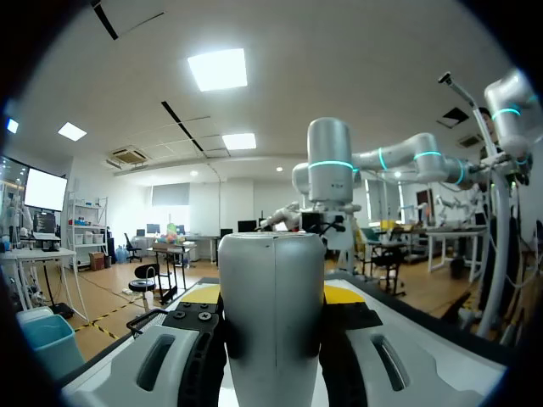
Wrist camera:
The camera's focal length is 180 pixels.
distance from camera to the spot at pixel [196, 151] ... 11.4 feet.
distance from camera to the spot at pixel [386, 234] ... 12.3 feet.
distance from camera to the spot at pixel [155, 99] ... 5.3 feet.
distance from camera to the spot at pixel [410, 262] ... 10.2 feet.
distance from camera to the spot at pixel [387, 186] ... 14.0 feet.
